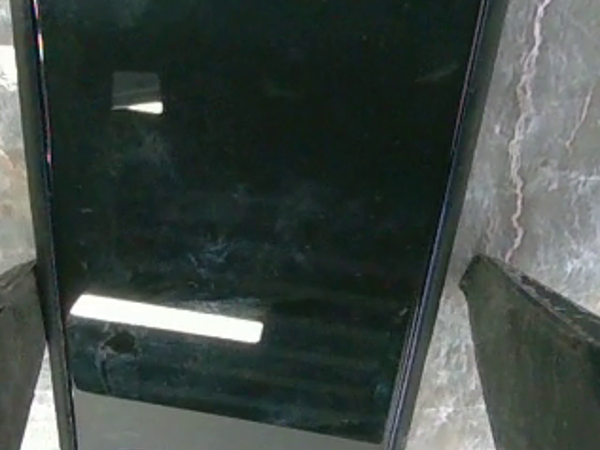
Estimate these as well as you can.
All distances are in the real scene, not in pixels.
As the crow flies, point (547,104) to point (330,165) is 1.6 inches.
As the crow flies, point (352,34) to point (27,76) is 2.1 inches.
As the crow flies, point (277,280) to point (551,129) is 2.3 inches.
Of point (277,280) and point (27,76), the shallower in depth is point (27,76).
